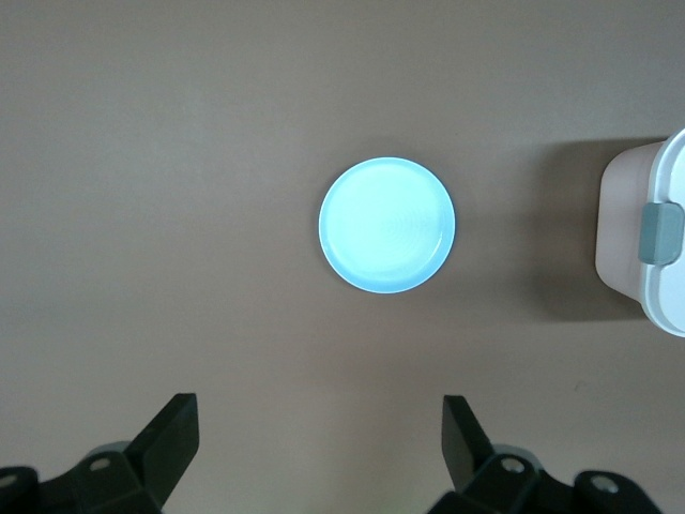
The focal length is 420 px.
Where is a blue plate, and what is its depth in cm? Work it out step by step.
Pixel: (386, 218)
Opposite edges: (319, 225), (455, 225)
Size in pixels = 455 - 319 = 136 px
Actual size ~ 18.6 cm
Distance = focal length * actual size / size in pixels = 420 * 18.6 / 136 = 57.4 cm
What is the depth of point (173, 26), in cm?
53.9
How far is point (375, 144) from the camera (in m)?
0.564
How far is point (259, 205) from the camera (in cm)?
58.0
